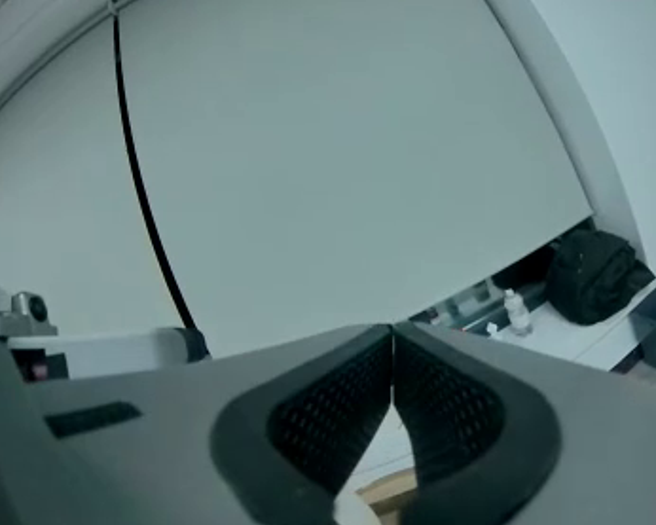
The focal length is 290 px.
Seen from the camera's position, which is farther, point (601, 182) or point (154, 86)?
point (154, 86)

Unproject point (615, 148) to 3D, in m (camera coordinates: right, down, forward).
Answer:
(1.094, -0.373, 0.687)

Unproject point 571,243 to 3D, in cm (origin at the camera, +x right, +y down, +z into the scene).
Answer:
(95.4, -2.1, 88.8)

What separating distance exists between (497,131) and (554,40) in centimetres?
45.6

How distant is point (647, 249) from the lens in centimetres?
73.8

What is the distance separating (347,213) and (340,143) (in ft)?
0.874

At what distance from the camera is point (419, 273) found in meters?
1.052

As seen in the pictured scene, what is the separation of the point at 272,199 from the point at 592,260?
1.197 m

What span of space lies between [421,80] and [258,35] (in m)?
0.723

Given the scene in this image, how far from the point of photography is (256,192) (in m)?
1.066

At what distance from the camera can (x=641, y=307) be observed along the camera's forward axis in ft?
2.547

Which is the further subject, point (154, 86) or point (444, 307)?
point (444, 307)

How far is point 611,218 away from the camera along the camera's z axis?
844mm

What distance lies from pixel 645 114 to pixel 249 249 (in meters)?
1.779

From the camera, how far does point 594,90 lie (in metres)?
0.655

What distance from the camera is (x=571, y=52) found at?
2.098 ft

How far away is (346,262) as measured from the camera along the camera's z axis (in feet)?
3.520

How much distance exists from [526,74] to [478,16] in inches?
14.09

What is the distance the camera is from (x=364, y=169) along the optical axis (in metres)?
1.007

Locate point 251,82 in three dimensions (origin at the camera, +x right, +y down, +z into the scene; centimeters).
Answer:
(-33.9, -69.1, 99.7)

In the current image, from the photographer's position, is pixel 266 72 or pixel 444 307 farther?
pixel 444 307
